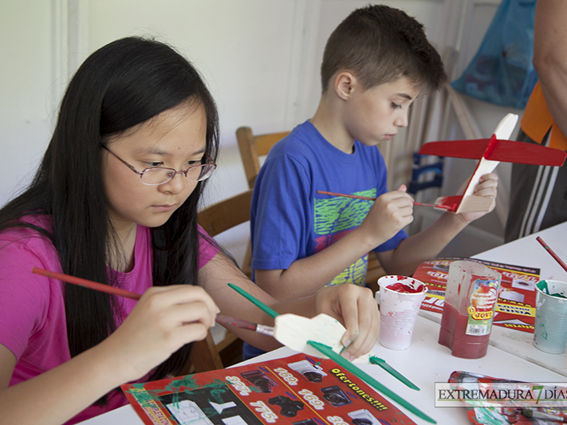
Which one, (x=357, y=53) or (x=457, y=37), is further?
(x=457, y=37)

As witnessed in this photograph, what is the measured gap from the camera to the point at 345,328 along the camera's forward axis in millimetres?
756

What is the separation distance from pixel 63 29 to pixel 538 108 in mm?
1429

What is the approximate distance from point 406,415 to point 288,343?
20cm

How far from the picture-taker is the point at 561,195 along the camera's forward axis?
1607 mm

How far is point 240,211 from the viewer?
1.30 meters

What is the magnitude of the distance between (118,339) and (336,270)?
650 mm

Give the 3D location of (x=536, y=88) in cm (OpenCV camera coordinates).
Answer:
(81, -40, 167)

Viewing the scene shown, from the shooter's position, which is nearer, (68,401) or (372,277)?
(68,401)

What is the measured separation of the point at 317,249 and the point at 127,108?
643 millimetres

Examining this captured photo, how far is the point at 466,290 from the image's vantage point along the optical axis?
81 centimetres

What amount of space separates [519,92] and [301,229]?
1694 millimetres

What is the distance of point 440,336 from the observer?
0.86 meters

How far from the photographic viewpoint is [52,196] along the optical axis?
0.79 metres

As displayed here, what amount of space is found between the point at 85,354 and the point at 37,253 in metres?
0.24

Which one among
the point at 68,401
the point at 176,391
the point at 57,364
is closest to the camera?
the point at 68,401

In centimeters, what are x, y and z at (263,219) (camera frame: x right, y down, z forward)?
(-5, 2, 117)

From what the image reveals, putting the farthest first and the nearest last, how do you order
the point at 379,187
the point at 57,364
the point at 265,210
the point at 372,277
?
the point at 372,277
the point at 379,187
the point at 265,210
the point at 57,364

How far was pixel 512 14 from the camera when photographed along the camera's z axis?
2.37m

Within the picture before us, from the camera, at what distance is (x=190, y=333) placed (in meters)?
0.56

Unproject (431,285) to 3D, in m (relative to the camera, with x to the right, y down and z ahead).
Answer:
(0.30, 0.15, 1.06)

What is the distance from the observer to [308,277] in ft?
3.70

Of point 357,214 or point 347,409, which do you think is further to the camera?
point 357,214
